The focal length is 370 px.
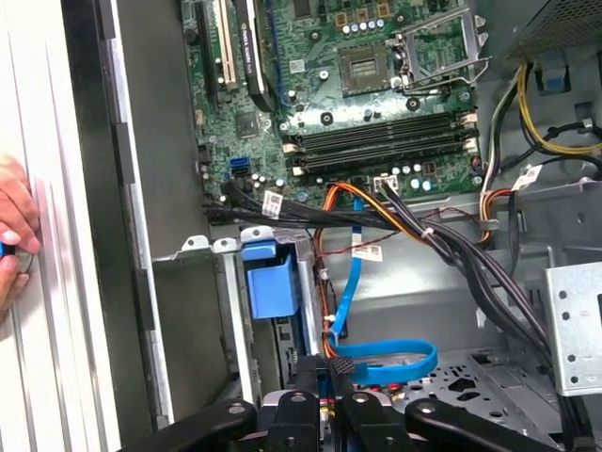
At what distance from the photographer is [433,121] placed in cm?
31.3

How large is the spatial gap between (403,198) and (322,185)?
0.232 ft

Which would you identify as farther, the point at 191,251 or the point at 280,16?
the point at 280,16

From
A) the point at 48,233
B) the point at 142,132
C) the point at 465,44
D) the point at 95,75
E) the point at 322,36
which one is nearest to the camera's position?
the point at 95,75

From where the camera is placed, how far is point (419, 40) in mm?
320

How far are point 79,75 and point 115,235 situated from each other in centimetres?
8.4

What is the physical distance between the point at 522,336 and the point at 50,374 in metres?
0.434

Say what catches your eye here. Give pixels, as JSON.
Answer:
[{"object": "looped blue flat cable", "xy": [395, 362]}]

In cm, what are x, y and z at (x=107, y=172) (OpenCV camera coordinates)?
(-9.7, -2.9, 18.8)

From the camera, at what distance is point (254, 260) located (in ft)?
0.653

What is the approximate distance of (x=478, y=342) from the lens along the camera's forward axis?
1.091ft

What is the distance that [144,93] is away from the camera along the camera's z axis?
236 mm

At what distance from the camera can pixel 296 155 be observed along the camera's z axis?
0.331m

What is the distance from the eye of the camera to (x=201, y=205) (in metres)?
0.325

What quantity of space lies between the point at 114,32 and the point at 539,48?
28.7cm

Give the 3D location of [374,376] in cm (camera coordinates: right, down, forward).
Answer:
(3.4, 6.5, 16.5)

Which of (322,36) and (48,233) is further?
(48,233)

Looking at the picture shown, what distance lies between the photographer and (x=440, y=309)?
0.337 metres
